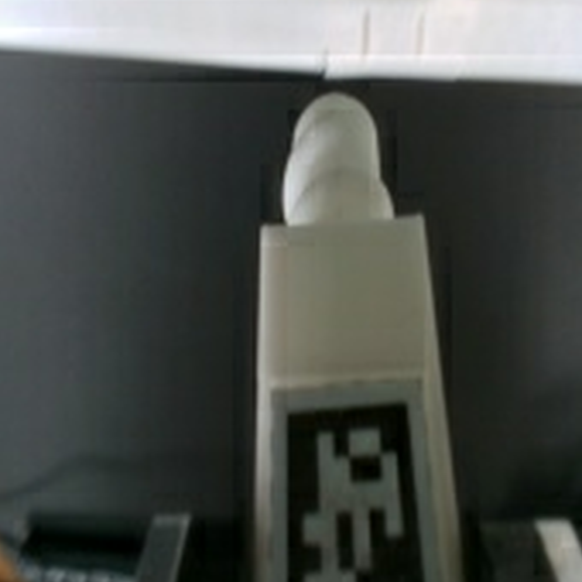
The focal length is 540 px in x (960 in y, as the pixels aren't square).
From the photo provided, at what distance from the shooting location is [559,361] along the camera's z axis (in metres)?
0.325

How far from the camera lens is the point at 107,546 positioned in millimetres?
510

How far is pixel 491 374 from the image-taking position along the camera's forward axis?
33.7 centimetres

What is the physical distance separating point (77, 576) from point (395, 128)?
39.4cm

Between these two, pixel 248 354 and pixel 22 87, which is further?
pixel 248 354

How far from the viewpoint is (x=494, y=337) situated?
0.320 metres

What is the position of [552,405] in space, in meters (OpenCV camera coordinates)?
(0.171, 0.042, 0.346)

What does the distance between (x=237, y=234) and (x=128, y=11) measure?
4.35 inches

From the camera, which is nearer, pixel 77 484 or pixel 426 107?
pixel 426 107

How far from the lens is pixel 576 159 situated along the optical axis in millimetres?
253

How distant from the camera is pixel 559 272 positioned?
0.948 ft

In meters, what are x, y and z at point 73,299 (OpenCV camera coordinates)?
(-0.133, 0.003, 0.342)

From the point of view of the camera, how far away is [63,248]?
1.054 feet

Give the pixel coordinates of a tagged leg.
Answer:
(350,337)

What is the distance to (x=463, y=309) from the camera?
1.020 feet

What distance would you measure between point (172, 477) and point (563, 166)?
315mm

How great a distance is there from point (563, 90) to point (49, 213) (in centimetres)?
26.7

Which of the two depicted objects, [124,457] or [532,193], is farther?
[124,457]
